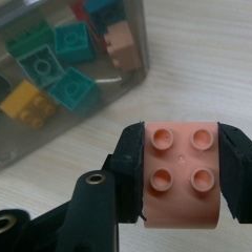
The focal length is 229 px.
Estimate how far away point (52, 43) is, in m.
0.123
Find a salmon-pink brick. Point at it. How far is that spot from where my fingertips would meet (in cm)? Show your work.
Where the fingertips would meet: pixel (178, 139), depth ~ 11.2 cm
Salmon-pink brick: pixel (180, 173), depth ~ 9.7 cm
Ahead = object depth - fingertip depth = 9.7 - 11.2 = -1.5 cm
Right of the fingertips ~ 0.0 cm
Down from the fingertips ~ 1.4 cm
Distance = sqrt(ahead**2 + right**2 + down**2) = sqrt((-1.5)**2 + 0.0**2 + 1.4**2) = 2.1 cm
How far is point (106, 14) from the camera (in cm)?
13.1
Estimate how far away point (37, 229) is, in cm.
6.1
